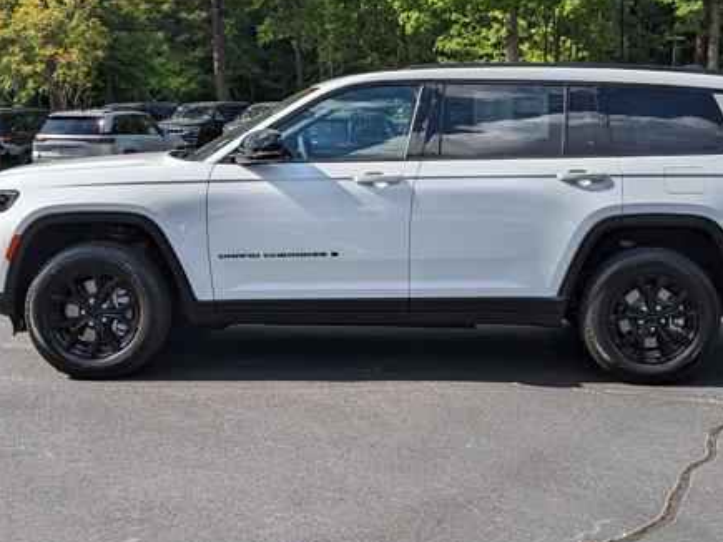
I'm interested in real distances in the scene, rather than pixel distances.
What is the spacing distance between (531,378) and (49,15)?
79.8 ft

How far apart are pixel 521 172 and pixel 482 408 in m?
1.38

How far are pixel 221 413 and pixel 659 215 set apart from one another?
2.72m

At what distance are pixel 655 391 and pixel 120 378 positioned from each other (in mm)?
3185

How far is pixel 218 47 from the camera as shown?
126 ft

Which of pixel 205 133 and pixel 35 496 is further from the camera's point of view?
pixel 205 133

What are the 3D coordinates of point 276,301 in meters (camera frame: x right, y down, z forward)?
(-0.50, 0.18, 5.70)

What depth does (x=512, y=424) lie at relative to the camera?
16.3 ft

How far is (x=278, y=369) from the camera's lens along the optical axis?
6.10 meters

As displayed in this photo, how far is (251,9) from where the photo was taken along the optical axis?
38622 mm

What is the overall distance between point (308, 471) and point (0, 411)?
6.42ft

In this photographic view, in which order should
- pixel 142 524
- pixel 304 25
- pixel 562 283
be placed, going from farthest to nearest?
pixel 304 25 > pixel 562 283 > pixel 142 524

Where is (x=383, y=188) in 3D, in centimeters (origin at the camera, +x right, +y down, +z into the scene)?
(13, -48, 555)

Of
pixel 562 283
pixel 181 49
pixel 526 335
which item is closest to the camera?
pixel 562 283

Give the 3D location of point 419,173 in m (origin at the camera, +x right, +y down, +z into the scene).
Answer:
(0.34, -0.57, 5.55)

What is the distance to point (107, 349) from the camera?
589 centimetres

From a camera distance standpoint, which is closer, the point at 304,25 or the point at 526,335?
the point at 526,335

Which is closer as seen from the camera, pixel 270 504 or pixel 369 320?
pixel 270 504

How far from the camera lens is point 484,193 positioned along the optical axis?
5506mm

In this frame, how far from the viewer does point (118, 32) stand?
36.4m

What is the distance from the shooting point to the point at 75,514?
3.98m

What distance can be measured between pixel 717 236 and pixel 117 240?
361 centimetres

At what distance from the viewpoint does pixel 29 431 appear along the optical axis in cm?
500
